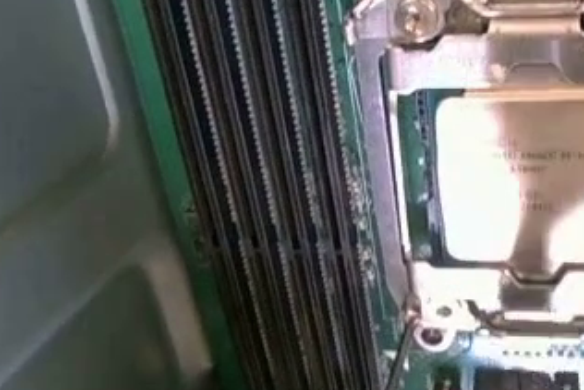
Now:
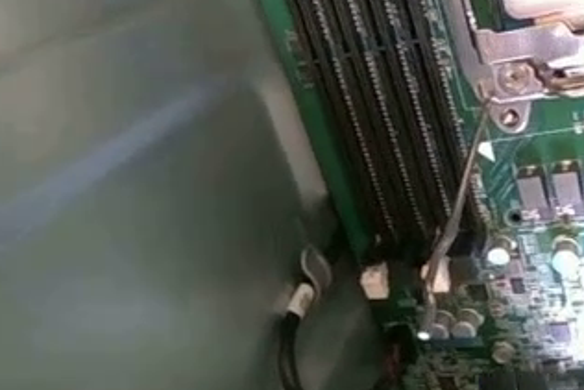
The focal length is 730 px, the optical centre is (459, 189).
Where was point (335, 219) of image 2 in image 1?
[217, 388]
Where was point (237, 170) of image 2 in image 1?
[108, 382]
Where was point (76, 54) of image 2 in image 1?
out of view
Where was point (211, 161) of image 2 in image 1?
[77, 386]
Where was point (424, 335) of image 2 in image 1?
out of view
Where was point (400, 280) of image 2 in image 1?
out of view
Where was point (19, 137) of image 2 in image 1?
out of view
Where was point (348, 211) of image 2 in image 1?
out of view
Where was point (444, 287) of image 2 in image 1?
out of view
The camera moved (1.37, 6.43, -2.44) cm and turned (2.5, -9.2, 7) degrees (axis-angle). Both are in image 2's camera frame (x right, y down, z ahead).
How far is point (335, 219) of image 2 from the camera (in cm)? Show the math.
Match in image 1: (217, 388)
Lens distortion: small
With the camera's turn undone = (217, 388) rotated by (-2.5, 9.2, -7) degrees = (366, 435)
Disparity in y = 435 - 219 = 216 px
Pixels from centre = 435 - 189 = 246 px
Depth = (focal length · move down - pixels from centre · move ahead) / disparity = (730 · 6.43 - 246 · (-2.44)) / 216 = (4693.9 - (-600.24)) / 216 = 5294.14 / 216 = 24.5 cm
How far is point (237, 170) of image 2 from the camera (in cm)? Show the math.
Match in image 1: (108, 382)
Lens distortion: small
With the camera's turn undone = (108, 382) rotated by (-2.5, 9.2, -7) degrees = (265, 437)
Disparity in y = 437 - 170 = 267 px
Pixels from centre = 437 - 189 = 248 px
Depth = (focal length · move down - pixels from centre · move ahead) / disparity = (730 · 6.43 - 248 · (-2.44)) / 267 = (4693.9 - (-605.12)) / 267 = 5299.02 / 267 = 19.8 cm
